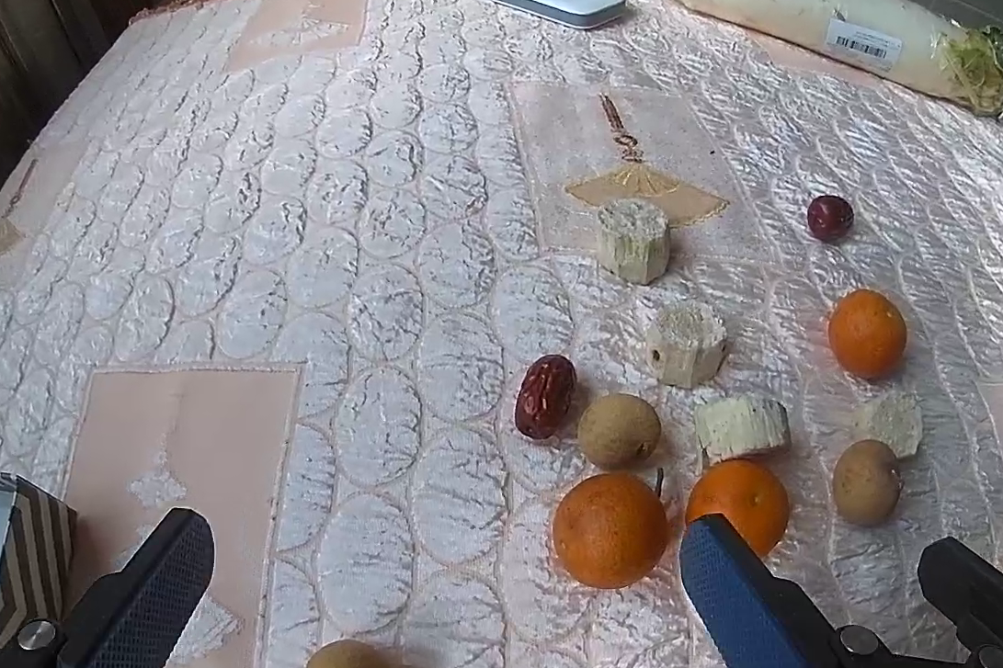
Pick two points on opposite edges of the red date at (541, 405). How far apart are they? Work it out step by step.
Actual size ~ 2.8 cm
Endpoints: (531, 438), (559, 355)
Apparent size = sqrt((559 - 531)**2 + (438 - 355)**2) = 88 px
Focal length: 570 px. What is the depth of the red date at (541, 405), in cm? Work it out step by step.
Depth = focal length * actual size / apparent size = 570 * 2.8 / 88 = 18.1 cm
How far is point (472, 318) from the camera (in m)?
0.211
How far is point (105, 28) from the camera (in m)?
0.517
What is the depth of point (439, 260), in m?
0.226
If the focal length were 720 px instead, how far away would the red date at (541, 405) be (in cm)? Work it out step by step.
Depth = focal length * actual size / apparent size = 720 * 2.8 / 88 = 22.9 cm
